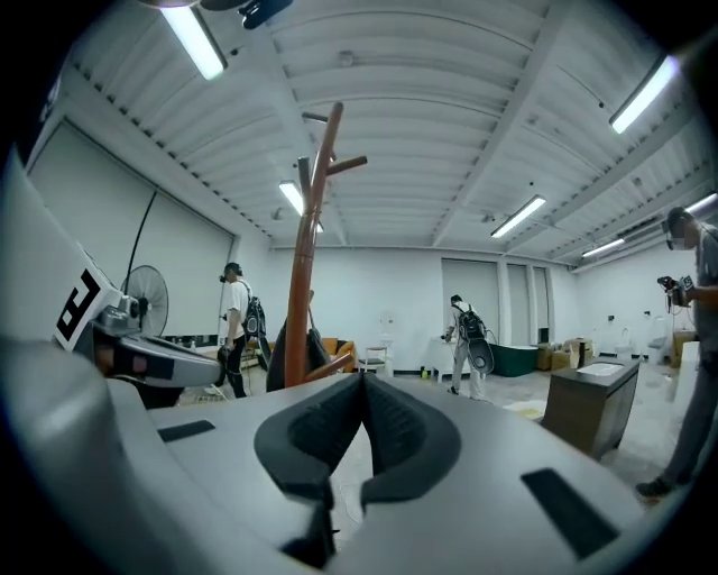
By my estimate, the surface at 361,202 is 3.11 metres from the camera.
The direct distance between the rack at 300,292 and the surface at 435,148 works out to 2.66 metres.
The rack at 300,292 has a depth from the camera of 0.27 metres.
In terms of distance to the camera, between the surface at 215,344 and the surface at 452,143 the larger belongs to the surface at 215,344.
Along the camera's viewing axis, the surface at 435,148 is 1.79 metres out.
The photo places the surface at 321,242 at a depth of 4.61 metres.
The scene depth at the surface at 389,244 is 4.45 metres.
